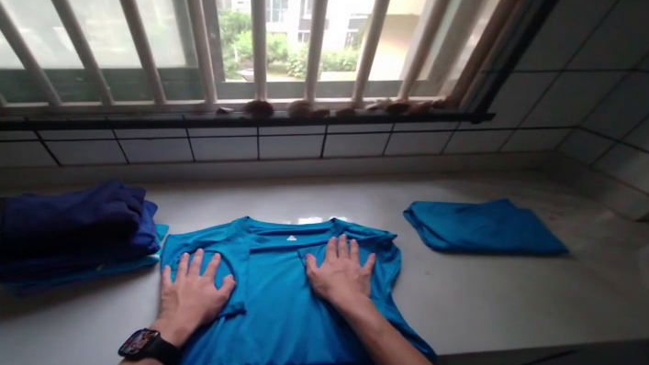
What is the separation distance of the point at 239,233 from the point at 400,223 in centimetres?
33.2

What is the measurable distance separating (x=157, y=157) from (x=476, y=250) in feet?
2.227

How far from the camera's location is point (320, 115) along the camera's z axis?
64.8 cm

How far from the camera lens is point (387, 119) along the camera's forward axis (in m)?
0.693

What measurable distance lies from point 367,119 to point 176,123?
40.3cm

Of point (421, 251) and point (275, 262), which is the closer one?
point (275, 262)

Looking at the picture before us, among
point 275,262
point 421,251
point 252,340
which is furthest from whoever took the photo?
point 421,251

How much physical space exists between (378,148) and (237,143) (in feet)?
1.099

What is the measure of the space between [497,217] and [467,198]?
117 mm

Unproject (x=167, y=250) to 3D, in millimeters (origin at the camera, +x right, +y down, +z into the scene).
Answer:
(-266, 150, 435)

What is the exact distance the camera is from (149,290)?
37.1 centimetres

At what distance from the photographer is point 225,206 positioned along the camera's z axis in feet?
2.005

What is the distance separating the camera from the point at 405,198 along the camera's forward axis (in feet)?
2.272

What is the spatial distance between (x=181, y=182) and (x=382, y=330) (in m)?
0.556

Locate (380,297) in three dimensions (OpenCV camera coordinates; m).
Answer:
(0.080, 0.219, 0.409)

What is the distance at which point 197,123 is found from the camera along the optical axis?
0.588 meters

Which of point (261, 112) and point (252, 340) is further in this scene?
point (261, 112)

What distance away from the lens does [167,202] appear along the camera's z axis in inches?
23.16

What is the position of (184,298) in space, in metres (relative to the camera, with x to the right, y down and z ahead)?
(-0.186, 0.203, 0.333)

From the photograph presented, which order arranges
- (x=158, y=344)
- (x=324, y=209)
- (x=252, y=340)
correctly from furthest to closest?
(x=324, y=209), (x=252, y=340), (x=158, y=344)

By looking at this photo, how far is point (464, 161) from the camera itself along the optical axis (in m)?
0.804

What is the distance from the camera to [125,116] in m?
0.552

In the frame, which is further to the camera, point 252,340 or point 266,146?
point 266,146
